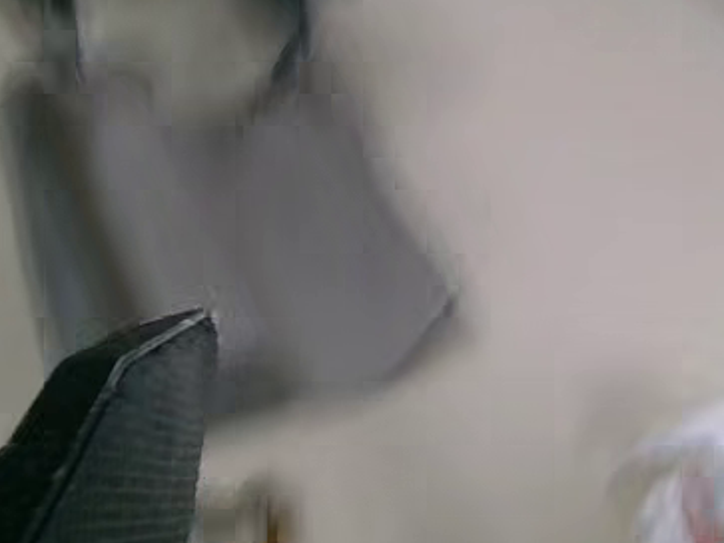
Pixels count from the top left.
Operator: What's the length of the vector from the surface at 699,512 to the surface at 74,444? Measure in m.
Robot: approx. 0.207 metres
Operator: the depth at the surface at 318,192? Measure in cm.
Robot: approx. 30.8 centimetres
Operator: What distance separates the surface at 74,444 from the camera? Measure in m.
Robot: approx. 0.067 metres
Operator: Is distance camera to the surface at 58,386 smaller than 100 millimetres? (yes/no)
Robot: yes
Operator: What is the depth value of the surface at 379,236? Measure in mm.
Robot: approx. 298 millimetres
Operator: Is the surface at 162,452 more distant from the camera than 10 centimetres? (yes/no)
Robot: no
